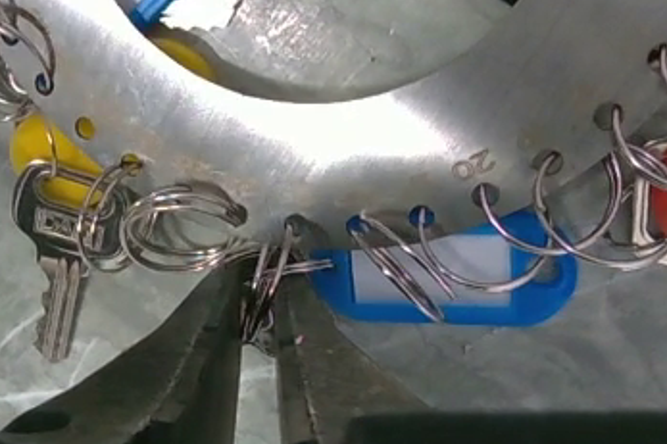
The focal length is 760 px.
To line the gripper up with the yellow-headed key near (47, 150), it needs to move 1.6 in left.
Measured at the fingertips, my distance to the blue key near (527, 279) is 2.0 in.
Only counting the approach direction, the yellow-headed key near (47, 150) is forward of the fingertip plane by 0.8 in.
